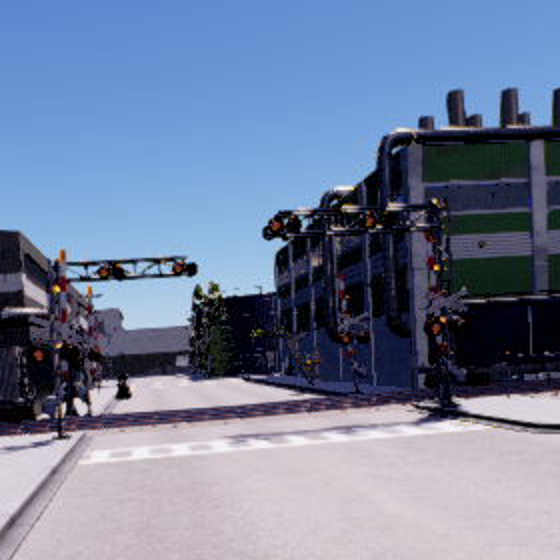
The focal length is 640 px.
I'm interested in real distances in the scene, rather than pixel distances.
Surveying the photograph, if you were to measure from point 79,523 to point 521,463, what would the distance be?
10792 millimetres

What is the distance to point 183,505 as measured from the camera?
13.1m

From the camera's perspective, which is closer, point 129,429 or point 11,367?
point 129,429

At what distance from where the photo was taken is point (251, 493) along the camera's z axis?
550 inches

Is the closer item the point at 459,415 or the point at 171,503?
the point at 171,503

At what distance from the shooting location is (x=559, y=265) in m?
43.4

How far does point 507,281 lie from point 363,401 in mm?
15137

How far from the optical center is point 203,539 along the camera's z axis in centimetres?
1044

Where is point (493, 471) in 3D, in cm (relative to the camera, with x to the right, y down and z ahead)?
(503, 463, 1511)

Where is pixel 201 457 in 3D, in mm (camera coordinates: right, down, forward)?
(-2550, 5728, 19660)

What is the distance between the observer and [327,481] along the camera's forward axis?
587 inches

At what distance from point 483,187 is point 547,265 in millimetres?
6391

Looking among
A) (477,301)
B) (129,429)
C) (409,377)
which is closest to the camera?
(129,429)

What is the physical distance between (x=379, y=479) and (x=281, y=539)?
5.15 metres

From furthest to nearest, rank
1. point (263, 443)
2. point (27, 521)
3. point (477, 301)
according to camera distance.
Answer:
point (477, 301)
point (263, 443)
point (27, 521)

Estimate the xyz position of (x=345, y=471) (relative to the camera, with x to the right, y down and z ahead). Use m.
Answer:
(1.65, 4.99, 16.05)

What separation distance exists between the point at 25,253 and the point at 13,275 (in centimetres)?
253

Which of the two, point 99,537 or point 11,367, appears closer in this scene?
point 99,537

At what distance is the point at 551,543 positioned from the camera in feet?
31.1

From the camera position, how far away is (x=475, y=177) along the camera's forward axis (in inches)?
1689

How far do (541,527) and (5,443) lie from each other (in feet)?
69.4

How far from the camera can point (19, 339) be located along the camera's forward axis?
35.7 meters

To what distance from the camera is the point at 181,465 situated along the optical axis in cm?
1833
